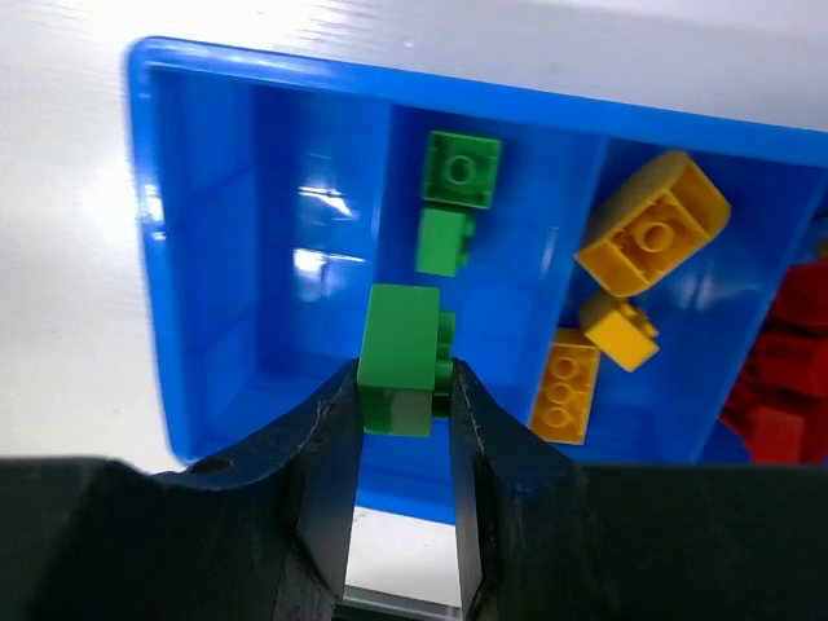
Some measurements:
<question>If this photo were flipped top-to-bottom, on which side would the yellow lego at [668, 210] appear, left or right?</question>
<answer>right</answer>
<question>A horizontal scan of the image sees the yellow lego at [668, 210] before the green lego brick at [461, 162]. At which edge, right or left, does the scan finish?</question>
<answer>left</answer>
